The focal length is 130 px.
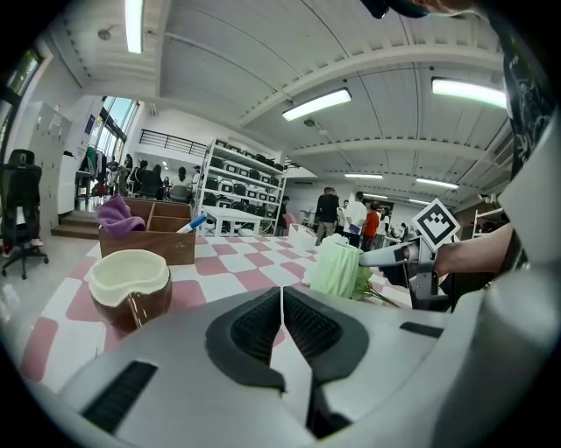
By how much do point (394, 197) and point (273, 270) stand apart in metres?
6.343

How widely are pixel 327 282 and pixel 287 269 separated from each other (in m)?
0.198

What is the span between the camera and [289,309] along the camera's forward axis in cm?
9.2

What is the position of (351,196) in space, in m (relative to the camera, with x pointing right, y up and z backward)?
(2.623, 0.999, -4.509)

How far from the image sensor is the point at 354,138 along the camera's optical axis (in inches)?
98.60

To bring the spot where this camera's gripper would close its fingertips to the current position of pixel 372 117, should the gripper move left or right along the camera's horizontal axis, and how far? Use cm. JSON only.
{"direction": "right", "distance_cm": 162.6}

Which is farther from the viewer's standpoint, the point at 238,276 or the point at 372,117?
the point at 372,117

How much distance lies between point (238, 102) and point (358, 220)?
11.130 feet

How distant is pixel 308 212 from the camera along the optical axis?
17.159ft

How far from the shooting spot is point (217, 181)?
91.87 inches

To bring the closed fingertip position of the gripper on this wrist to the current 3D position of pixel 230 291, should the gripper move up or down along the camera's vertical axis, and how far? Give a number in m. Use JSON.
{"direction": "down", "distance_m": 0.065}

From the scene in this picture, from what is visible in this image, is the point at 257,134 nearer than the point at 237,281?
No

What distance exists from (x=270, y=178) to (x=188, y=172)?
530.6 cm

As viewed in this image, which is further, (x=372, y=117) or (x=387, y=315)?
(x=372, y=117)

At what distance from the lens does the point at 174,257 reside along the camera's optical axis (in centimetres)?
22.3

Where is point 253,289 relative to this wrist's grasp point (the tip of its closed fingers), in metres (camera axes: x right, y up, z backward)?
(-0.057, -0.070, -0.118)

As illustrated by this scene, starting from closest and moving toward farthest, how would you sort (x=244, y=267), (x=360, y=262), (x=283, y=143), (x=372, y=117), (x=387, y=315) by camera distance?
(x=387, y=315) → (x=360, y=262) → (x=244, y=267) → (x=372, y=117) → (x=283, y=143)

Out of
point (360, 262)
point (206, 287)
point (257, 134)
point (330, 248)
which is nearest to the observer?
point (330, 248)

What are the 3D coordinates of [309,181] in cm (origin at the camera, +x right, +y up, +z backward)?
(120.5, 170.8, -518.0)

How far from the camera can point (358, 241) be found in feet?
8.117

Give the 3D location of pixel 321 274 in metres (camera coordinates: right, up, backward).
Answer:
(0.052, -0.065, -0.158)

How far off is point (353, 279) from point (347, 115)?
2923 mm

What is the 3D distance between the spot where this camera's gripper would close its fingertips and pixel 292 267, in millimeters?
259

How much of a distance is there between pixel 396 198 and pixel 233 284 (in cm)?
649.5

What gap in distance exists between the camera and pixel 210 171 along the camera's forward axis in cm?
233.8

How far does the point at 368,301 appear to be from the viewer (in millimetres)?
234

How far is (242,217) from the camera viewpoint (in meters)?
1.503
